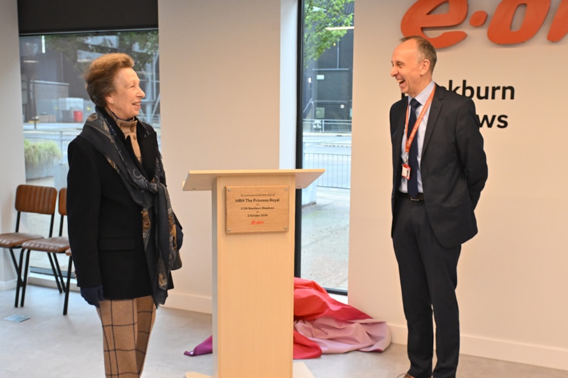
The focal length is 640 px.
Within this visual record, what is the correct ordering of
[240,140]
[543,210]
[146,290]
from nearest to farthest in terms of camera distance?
1. [146,290]
2. [543,210]
3. [240,140]

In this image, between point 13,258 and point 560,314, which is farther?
point 13,258

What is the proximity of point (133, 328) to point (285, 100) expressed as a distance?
8.37 ft

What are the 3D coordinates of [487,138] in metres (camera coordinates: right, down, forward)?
(1.36, -0.34, 4.25)

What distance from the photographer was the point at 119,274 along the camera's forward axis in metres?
2.95

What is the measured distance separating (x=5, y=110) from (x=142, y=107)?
1.29 m

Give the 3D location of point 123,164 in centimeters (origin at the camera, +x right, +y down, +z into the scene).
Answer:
(-73, -11, 293)

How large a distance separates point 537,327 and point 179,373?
2385 mm

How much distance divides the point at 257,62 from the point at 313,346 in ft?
7.25

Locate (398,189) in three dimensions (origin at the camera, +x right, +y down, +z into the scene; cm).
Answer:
(64, 0, 356)

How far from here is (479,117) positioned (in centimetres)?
427

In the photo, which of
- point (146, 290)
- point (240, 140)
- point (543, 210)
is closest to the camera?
point (146, 290)

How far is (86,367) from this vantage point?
4.13m

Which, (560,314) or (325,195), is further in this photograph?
(325,195)

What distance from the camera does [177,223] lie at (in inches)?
133

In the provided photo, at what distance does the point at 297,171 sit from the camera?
351 centimetres

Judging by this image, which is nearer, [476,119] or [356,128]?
[476,119]

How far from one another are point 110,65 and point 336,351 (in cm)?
247

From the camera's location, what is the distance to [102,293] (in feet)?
9.62

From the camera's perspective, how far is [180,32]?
5274mm

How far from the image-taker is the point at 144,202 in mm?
2991

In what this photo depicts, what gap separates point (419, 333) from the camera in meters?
3.66

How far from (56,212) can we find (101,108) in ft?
11.9
